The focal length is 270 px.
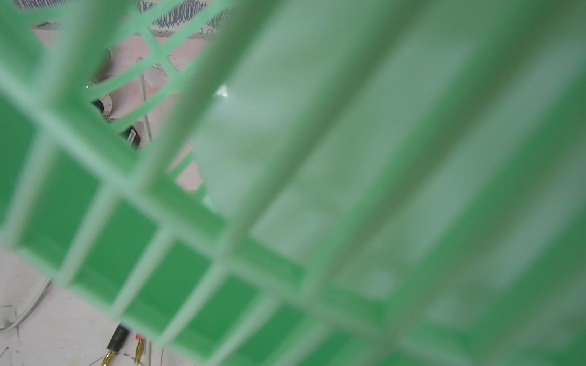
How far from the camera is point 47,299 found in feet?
0.622

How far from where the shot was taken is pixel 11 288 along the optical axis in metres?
0.192

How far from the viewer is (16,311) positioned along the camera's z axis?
0.185 meters

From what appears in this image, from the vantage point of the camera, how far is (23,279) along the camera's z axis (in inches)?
7.68

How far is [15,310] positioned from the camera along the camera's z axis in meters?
0.185

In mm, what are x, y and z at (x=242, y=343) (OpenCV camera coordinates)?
(-11, 32, 57)

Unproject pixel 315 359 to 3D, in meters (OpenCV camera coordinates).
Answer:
(0.005, 0.036, 0.058)

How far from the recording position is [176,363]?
0.175 meters

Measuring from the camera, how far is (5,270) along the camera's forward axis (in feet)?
0.647

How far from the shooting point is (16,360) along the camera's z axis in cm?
17.2

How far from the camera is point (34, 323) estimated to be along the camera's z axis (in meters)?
0.182
